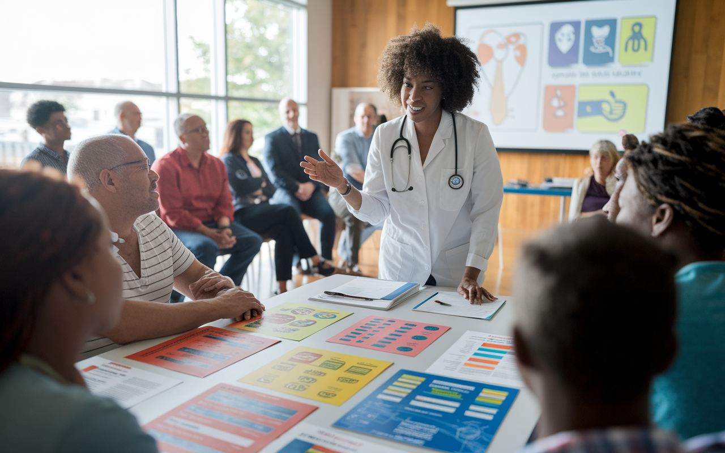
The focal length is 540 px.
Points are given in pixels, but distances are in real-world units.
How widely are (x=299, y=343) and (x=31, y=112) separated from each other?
126 inches

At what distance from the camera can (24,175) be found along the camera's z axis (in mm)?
661

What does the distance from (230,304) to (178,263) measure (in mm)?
429

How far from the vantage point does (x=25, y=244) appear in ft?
2.05

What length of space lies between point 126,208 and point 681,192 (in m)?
1.50

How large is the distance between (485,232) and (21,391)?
1.68 meters

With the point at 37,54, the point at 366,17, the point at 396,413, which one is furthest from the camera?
the point at 366,17

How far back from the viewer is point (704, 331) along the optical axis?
0.82 meters

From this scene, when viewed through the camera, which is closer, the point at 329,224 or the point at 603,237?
the point at 603,237

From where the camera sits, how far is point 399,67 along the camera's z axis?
2.30m

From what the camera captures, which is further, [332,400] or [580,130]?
[580,130]

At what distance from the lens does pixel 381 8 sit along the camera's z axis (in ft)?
23.5

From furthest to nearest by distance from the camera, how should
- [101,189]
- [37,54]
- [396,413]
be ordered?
[37,54], [101,189], [396,413]

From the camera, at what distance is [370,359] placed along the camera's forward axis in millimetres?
1264

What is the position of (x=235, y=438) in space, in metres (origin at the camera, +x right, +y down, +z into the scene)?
(-0.21, 0.36, 0.91)

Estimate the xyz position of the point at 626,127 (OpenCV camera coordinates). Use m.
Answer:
(2.94, -1.11, 6.05)

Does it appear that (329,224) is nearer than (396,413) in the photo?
No

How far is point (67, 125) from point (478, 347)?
3.40 metres

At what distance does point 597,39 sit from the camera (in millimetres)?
6051

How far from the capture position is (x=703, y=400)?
82cm

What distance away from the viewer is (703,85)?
5.75m

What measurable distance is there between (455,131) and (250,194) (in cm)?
260

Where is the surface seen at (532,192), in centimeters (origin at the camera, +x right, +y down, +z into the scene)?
(158, -31, 504)
